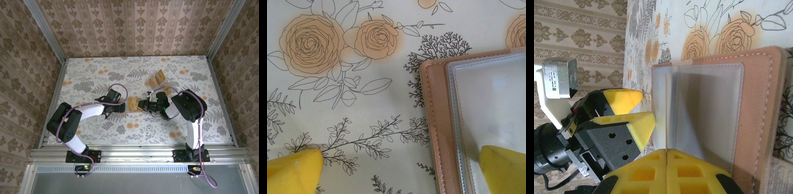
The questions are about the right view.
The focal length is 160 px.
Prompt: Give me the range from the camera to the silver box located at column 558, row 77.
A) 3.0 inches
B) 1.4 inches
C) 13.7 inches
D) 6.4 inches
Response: D

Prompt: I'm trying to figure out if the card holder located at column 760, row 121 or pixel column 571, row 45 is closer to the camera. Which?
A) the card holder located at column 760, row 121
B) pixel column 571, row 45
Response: A

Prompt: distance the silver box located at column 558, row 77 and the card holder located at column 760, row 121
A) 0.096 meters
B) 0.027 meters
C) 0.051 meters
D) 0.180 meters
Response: D

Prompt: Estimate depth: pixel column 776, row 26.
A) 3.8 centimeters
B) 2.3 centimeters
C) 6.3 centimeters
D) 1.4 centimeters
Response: C

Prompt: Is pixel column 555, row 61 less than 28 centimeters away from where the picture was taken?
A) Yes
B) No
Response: A

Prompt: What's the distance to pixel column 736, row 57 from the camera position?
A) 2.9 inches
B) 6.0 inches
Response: A

